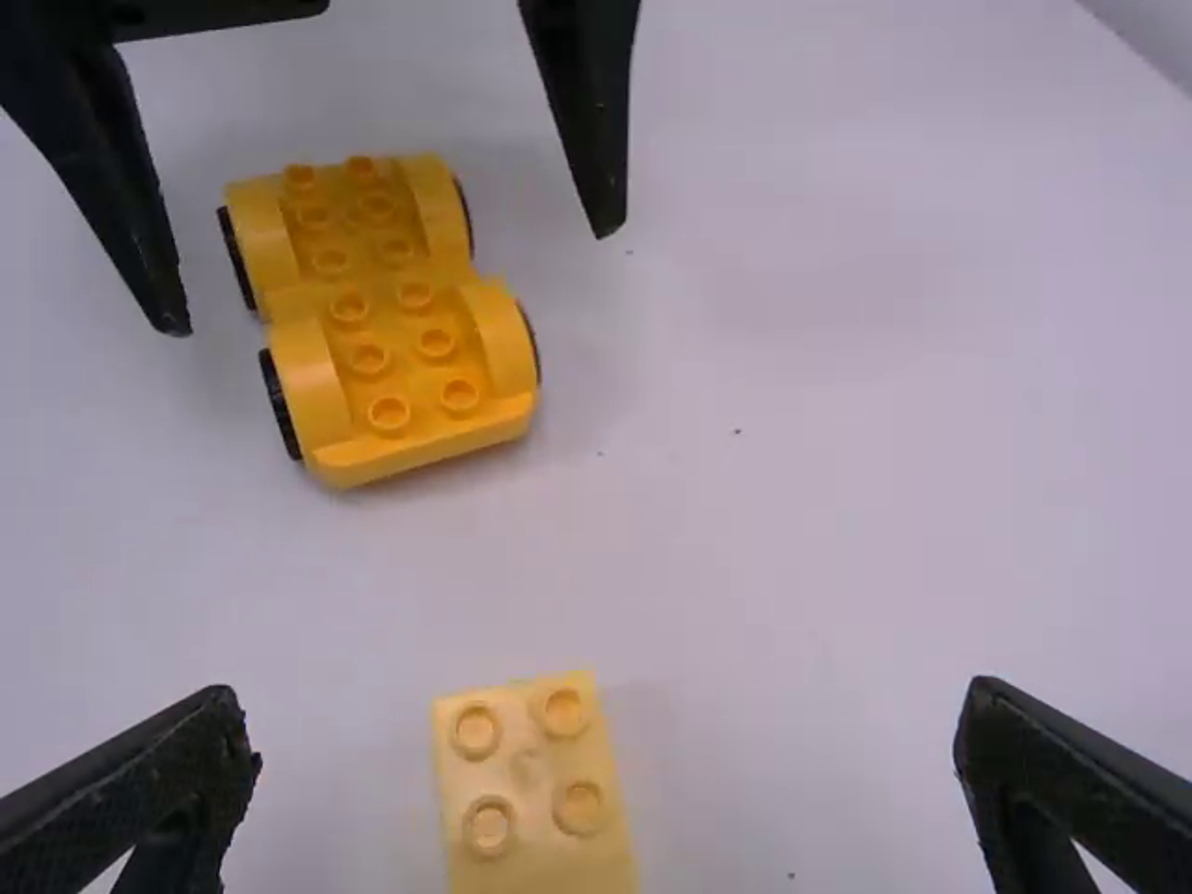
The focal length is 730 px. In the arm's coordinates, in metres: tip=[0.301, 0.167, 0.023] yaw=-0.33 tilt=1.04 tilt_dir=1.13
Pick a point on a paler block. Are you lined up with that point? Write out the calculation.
Paler block: at (535, 824)
Going straight down, the gripper lands at: (560, 779)
Error right in the picture ~ -0.004 m
Error up in the picture ~ -0.007 m
Picture right, in the arm's axes = (cos(yaw), sin(yaw)) = (cos(-0.33), sin(-0.33)) = (0.946, -0.324)
Picture up, in the arm's axes = (-sin(yaw), cos(yaw)) = (0.324, 0.946)
Move = error right * picture right + error up * picture up = -0.004 * (0.946, -0.324) + (-0.007) * (0.324, 0.946) = (-0.006, -0.005) m
Goal = tip + move = (0.301, 0.167) + (-0.006, -0.005) = (0.295, 0.162) m
Distance to move = sqrt((-0.006)**2 + (-0.005)**2) = 0.008 m
Lined up (within 0.02 m)? 0.008 < 0.02, so yes
